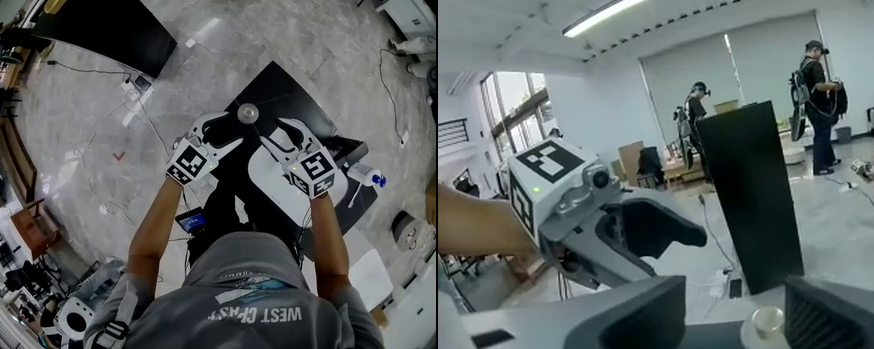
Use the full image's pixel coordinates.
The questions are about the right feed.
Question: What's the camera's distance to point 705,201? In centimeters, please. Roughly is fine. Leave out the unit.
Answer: 270

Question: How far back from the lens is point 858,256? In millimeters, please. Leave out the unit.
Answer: 840

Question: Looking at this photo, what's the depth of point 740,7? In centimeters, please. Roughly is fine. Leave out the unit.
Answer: 283

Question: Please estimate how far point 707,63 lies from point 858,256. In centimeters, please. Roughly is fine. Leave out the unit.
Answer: 377

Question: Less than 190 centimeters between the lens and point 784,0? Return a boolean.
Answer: False

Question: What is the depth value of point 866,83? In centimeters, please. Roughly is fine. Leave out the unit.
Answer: 221

